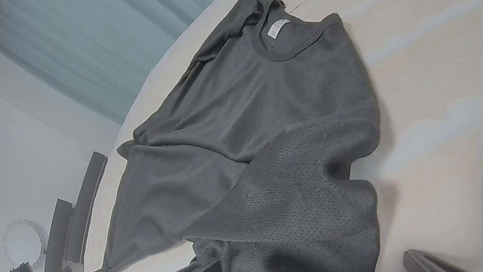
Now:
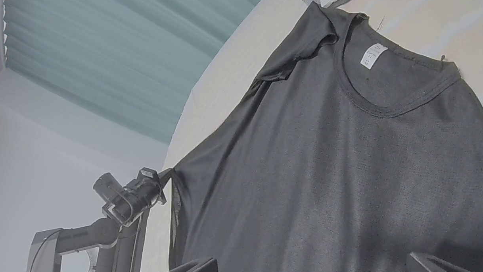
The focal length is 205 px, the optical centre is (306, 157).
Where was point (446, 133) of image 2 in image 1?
[302, 100]
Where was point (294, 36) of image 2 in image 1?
[230, 22]
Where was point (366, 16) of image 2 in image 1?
[283, 3]
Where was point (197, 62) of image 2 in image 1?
[160, 44]
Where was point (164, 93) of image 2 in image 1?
[125, 72]
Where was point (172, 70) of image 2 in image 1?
[135, 50]
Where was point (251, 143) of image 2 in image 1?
[177, 118]
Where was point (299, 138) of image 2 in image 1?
[208, 111]
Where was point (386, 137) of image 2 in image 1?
[261, 106]
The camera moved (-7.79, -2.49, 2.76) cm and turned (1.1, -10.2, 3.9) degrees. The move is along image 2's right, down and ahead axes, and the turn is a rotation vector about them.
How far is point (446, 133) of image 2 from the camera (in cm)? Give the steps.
Match in image 1: (302, 100)
Lens distortion: too large to triangulate
Depth ≈ 12.9 cm
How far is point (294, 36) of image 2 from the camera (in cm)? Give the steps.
Match in image 1: (230, 22)
Lens distortion: too large to triangulate
Depth ≈ 32.8 cm
